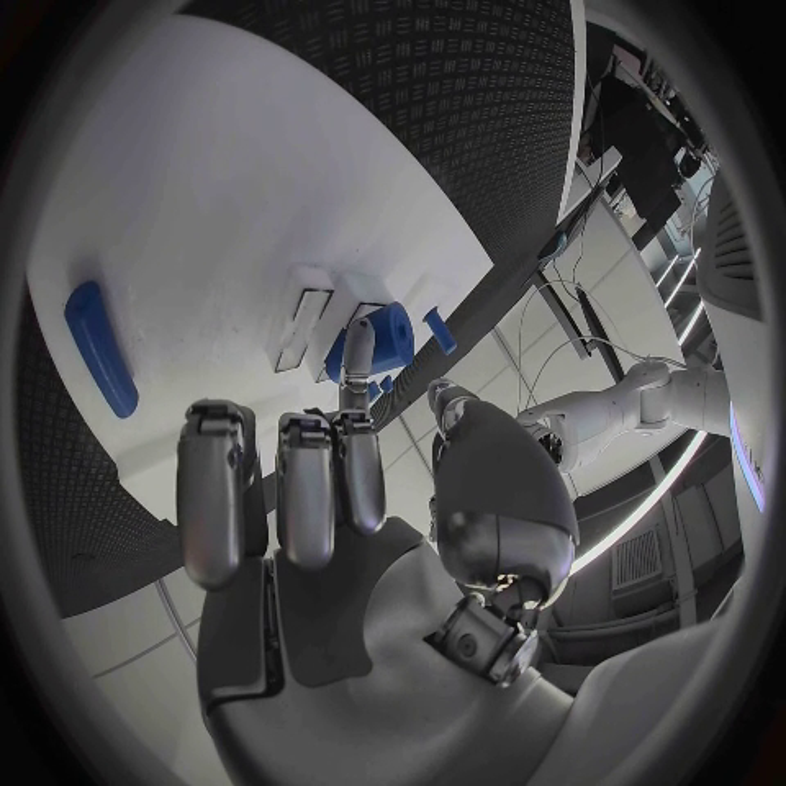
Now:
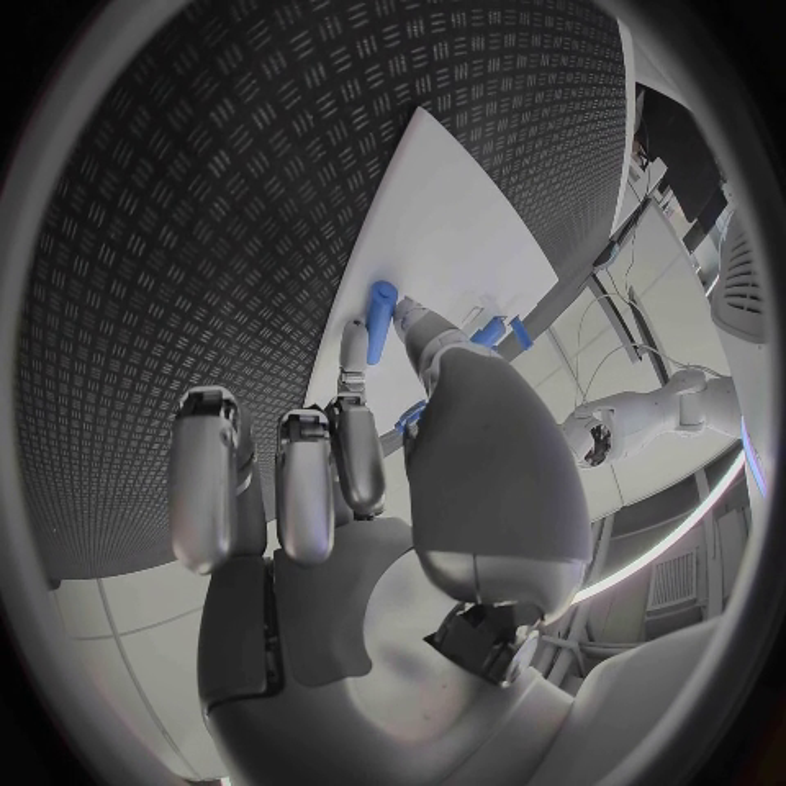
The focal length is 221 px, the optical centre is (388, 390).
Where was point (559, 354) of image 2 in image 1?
[505, 354]
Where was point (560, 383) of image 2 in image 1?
[507, 383]
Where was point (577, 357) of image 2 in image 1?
[523, 356]
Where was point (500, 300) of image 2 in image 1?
[390, 282]
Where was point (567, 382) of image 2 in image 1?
[514, 381]
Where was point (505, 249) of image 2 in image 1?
[354, 179]
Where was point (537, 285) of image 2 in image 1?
[460, 266]
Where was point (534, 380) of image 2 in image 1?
[480, 382]
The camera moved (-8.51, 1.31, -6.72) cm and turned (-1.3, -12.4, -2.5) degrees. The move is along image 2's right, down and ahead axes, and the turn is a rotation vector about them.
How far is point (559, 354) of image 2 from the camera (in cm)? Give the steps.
Match in image 1: (505, 354)
Lens distortion: too large to triangulate
Depth by eye ~ 126.2 cm
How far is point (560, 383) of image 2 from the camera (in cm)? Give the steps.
Match in image 1: (507, 383)
Lens distortion: too large to triangulate
Depth by eye ~ 127.7 cm
